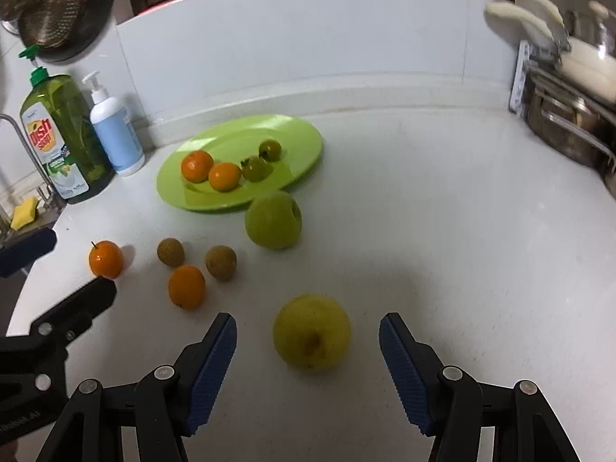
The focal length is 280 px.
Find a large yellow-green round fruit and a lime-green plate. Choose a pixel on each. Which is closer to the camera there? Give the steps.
Large yellow-green round fruit: at (312, 330), depth ≈ 14.6 cm
Lime-green plate: at (234, 141), depth ≈ 39.0 cm
Compare the depths: 14.6 < 39.0
Answer: large yellow-green round fruit
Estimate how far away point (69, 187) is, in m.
0.335
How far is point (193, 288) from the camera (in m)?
0.202
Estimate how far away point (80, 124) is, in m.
0.299
